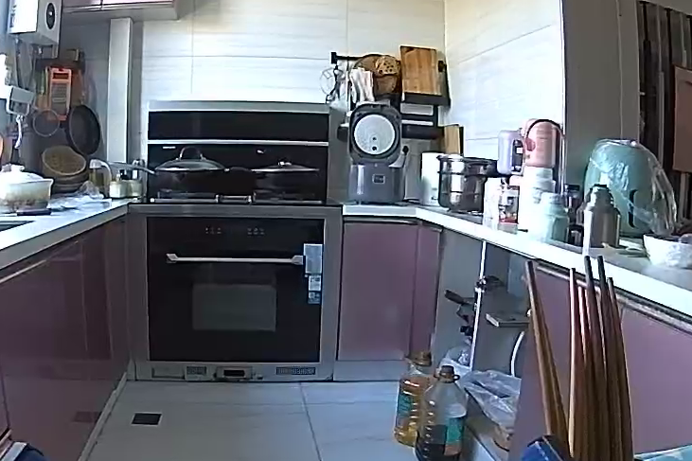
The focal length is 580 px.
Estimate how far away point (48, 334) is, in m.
1.419
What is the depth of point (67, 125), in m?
2.654
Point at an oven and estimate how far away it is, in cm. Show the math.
Location: (238, 286)
Edges: (137, 291), (337, 291)
Apparent size = 337 − 137 = 200 px
Physical size ≈ 86.8 cm
Distance from the camera = focal length × physical size / apparent size = 580 × 86.8 / 200 = 251.7 cm
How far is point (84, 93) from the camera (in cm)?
271.4
